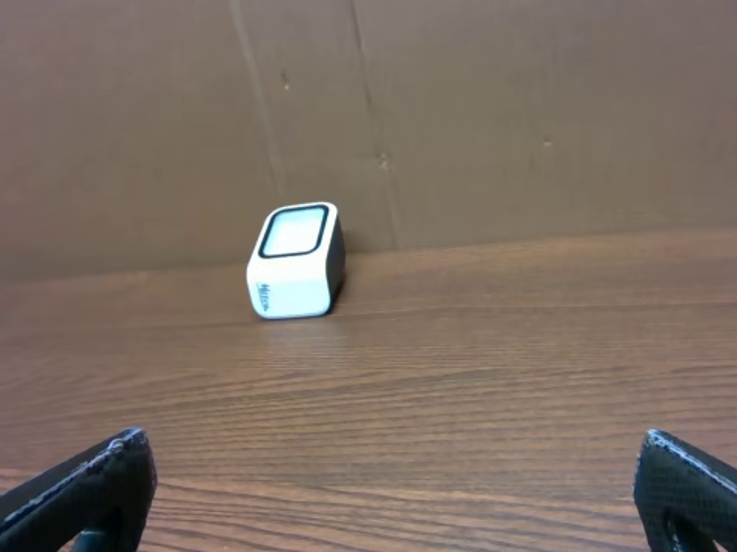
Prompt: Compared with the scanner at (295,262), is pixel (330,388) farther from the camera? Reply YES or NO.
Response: NO

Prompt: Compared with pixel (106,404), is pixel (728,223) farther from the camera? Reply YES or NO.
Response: YES

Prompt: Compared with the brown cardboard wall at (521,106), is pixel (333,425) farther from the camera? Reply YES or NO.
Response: NO

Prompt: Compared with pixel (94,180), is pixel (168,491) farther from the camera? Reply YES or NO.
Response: NO

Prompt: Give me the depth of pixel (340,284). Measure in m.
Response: 0.598 metres

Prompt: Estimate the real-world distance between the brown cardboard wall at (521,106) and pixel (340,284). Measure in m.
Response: 0.289 metres

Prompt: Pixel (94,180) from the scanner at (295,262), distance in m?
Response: 0.424 metres

